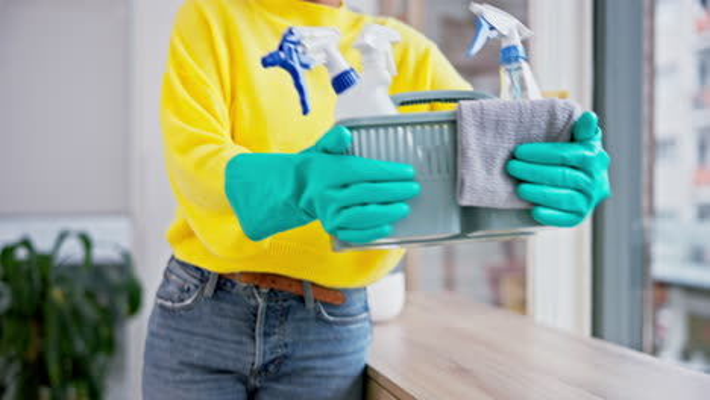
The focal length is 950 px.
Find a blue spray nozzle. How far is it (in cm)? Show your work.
Pixel: (292, 64)
Opposite edges: (284, 34), (308, 112)
Apparent size = √((308 − 284)² + (112 − 34)²) = 82 px
Physical size ≈ 9.1 cm
Depth = focal length × physical size ÷ apparent size = 950 × 9.1 ÷ 82 = 105.4 cm
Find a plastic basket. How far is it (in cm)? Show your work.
Pixel: (431, 175)
Opposite edges: (393, 96), (472, 238)
Apparent size = √((472 − 393)² + (238 − 96)²) = 162 px
Physical size ≈ 18.2 cm
Depth = focal length × physical size ÷ apparent size = 950 × 18.2 ÷ 162 = 106.7 cm
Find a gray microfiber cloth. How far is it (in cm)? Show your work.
Pixel: (501, 141)
Opposite edges: (458, 203), (548, 99)
Apparent size = √((548 − 458)² + (203 − 99)²) = 138 px
Physical size ≈ 15.4 cm
Depth = focal length × physical size ÷ apparent size = 950 × 15.4 ÷ 138 = 106.0 cm
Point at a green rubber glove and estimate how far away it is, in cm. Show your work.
Pixel: (319, 191)
Opposite edges: (225, 188), (417, 193)
Apparent size = √((417 − 225)² + (193 − 188)²) = 192 px
Physical size ≈ 21.1 cm
Depth = focal length × physical size ÷ apparent size = 950 × 21.1 ÷ 192 = 104.4 cm
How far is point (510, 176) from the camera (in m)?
1.074
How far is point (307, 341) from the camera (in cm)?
137.6
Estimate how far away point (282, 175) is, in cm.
108.0
